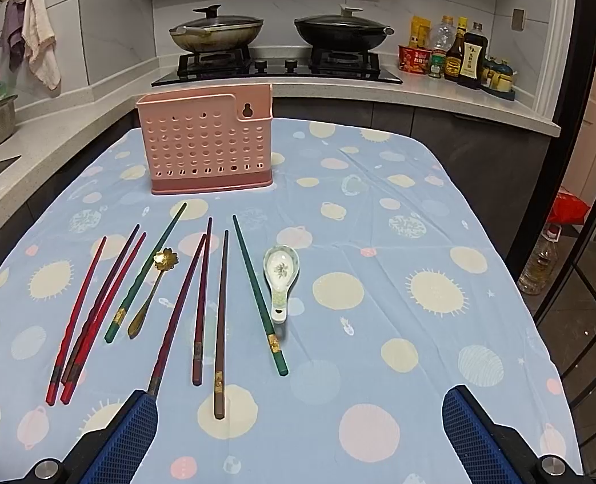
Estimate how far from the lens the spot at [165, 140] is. Approx. 45.6 cm.
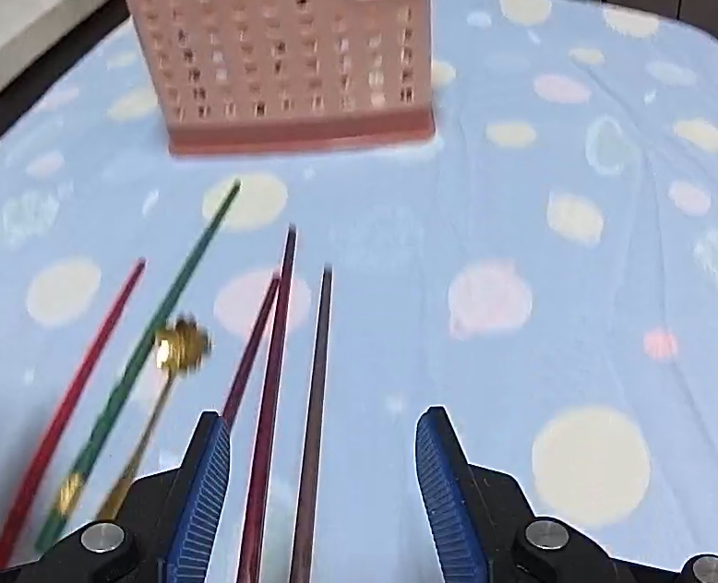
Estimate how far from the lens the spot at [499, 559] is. Approx. 7.6 cm.
